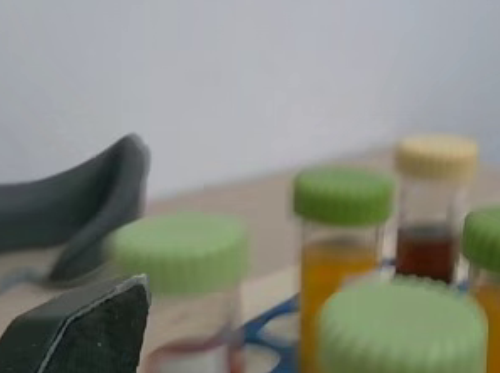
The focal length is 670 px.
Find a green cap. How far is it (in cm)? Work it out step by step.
Pixel: (403, 340)
Edge pixels: (319, 345), (485, 345)
Span in the image = 485 − 319 = 166 px
True span ≈ 3.2 cm
Distance = focal length × true span ÷ span in the image = 670 × 3.2 ÷ 166 = 12.9 cm
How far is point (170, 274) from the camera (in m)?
0.14
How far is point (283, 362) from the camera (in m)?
0.24
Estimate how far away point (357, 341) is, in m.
0.13
